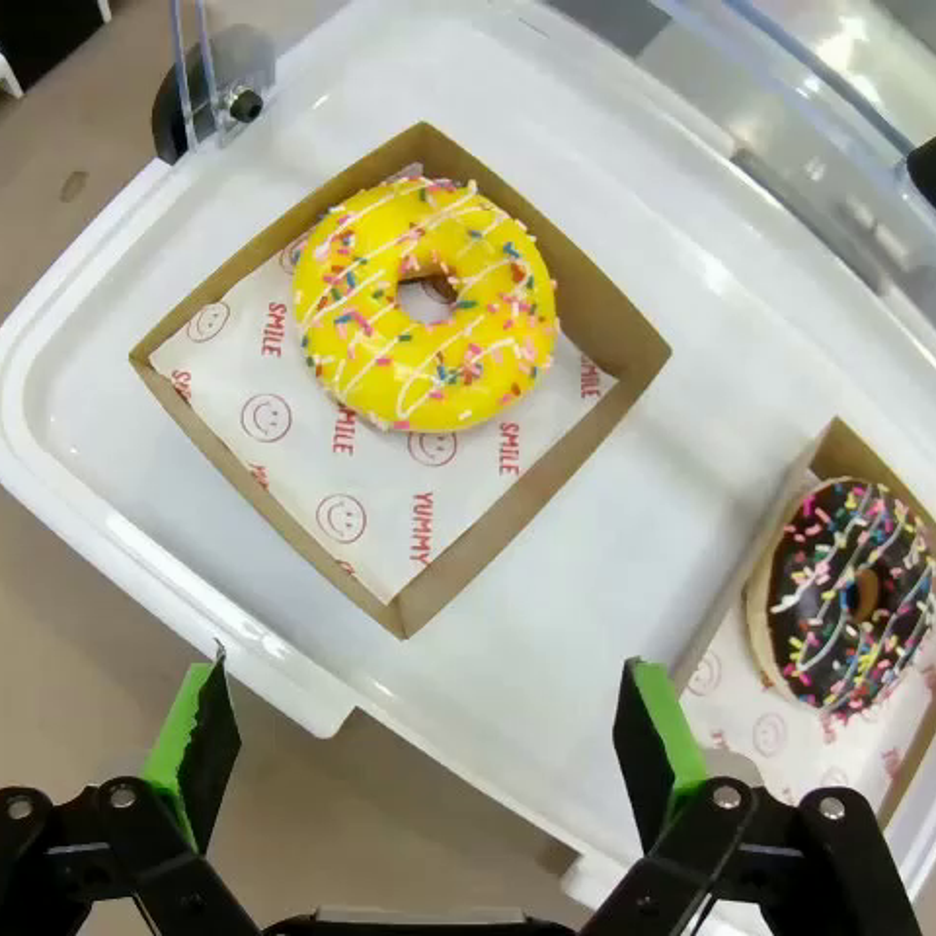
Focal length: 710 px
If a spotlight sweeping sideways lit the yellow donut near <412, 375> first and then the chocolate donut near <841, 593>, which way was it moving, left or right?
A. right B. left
A
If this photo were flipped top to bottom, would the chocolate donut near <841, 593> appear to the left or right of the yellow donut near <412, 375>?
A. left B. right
B
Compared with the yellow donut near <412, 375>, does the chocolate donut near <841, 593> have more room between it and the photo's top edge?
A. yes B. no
A
